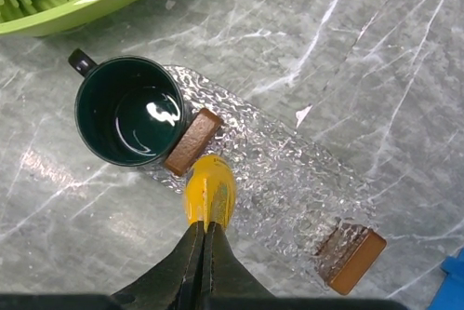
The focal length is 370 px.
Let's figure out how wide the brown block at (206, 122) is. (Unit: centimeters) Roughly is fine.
2 cm.
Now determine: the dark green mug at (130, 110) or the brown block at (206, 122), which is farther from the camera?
The dark green mug.
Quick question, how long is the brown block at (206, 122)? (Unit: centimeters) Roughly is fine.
6 cm.
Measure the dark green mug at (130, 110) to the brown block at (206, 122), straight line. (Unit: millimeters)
108 mm.
